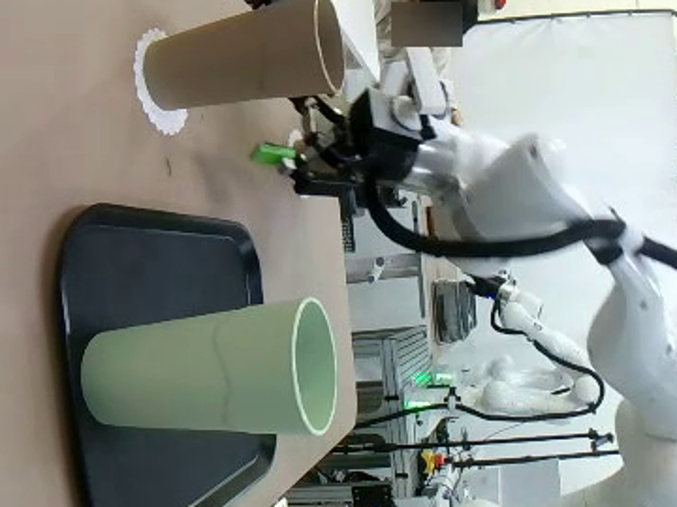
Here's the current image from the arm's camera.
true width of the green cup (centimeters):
7.1
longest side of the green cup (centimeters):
17.7
